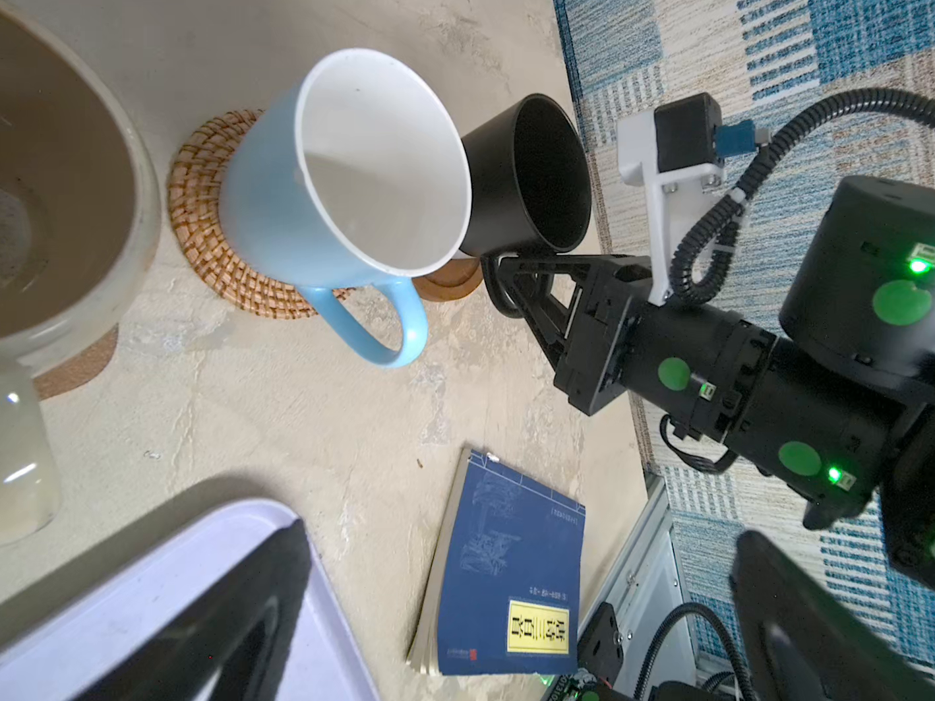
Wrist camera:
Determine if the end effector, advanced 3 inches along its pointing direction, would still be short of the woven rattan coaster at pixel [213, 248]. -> yes
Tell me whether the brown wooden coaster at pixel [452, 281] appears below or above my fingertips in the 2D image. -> above
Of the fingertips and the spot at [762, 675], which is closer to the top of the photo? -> the fingertips
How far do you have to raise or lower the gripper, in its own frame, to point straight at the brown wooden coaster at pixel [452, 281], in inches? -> down by 2.0 inches
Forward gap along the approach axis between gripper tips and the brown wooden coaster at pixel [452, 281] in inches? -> about 9.7 inches
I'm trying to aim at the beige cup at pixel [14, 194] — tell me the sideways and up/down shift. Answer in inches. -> left by 7.2 inches, up by 1.9 inches
